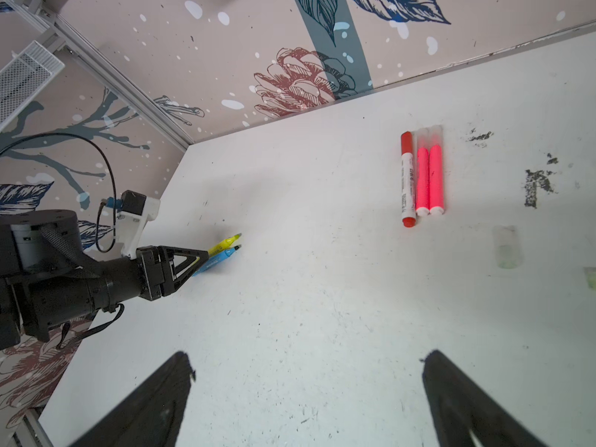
- the surface at x=424, y=409 / the surface at x=428, y=274 distance: 0.123 metres.
- camera-to-surface at x=424, y=409 distance: 0.232 metres.
- the surface at x=324, y=213 vs the surface at x=330, y=355 farther: The surface at x=324, y=213.
- the red-and-white pen at x=407, y=181 depth (from camera): 0.328 metres.
- the surface at x=595, y=421 or the surface at x=428, y=274 farther away: The surface at x=428, y=274.
- larger camera distance the surface at x=301, y=136 or the surface at x=535, y=190: The surface at x=301, y=136.
- Euclidean the surface at x=535, y=190–the red-and-white pen at x=407, y=181: 0.132 metres.
